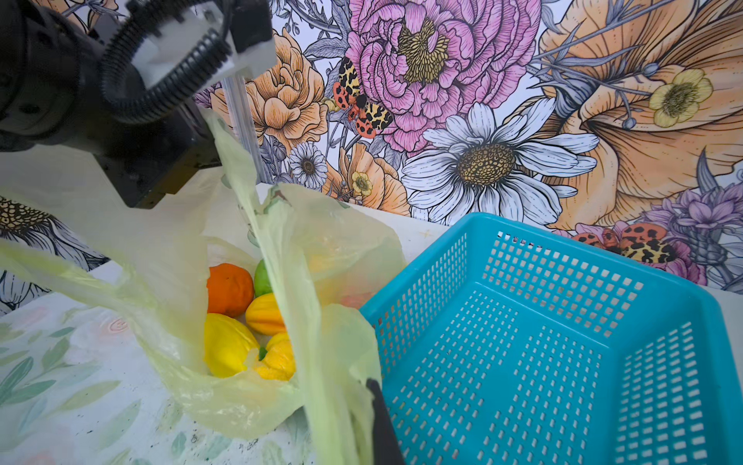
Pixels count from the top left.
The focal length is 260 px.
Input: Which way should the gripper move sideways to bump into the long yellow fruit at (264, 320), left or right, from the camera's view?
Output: left
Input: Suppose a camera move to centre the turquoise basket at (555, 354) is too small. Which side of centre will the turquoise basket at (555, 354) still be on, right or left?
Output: right
